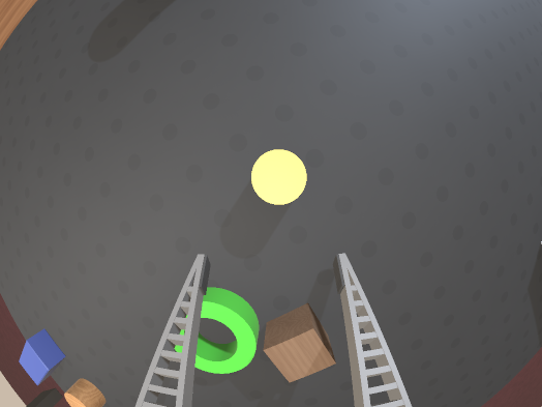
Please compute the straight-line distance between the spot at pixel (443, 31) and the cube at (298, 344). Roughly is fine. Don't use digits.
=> Two hundred twenty-eight millimetres
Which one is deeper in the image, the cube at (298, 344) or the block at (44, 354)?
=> The block
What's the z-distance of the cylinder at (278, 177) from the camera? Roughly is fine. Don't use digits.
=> One hundred eleven millimetres
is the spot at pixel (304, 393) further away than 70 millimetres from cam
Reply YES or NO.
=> YES
